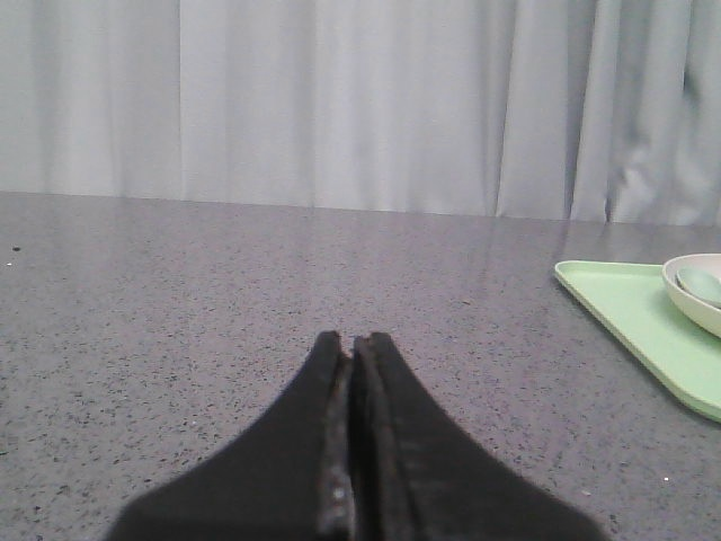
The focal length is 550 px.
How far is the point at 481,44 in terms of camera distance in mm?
720

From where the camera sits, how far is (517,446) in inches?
11.01

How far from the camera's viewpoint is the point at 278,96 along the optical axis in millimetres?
732

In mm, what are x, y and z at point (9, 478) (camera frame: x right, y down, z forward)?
(-152, 101, 240)

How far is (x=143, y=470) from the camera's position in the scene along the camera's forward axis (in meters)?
0.25

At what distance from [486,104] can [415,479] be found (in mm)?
728

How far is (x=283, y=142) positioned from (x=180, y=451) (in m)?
0.54

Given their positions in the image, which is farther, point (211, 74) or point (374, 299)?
point (211, 74)

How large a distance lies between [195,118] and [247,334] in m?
0.44

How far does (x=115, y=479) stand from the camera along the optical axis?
24.3 cm

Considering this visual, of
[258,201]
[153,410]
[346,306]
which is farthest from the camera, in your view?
[258,201]

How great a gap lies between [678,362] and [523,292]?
0.14 metres

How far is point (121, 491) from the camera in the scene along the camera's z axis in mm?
236

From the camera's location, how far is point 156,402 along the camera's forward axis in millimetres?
300

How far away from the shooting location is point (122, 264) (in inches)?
20.09

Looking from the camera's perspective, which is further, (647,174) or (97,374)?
(647,174)

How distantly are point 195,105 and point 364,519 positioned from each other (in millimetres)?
717

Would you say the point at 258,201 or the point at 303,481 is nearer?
the point at 303,481

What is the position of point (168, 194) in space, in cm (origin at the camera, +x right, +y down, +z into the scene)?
(-26.6, -7.0, 76.5)

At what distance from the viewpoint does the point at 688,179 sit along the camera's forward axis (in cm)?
78.8

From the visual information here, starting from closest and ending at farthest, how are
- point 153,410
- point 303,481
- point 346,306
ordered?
point 303,481 < point 153,410 < point 346,306

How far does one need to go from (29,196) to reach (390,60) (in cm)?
51.3

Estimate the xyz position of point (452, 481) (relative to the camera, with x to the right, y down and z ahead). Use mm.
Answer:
(11, 28, 66)
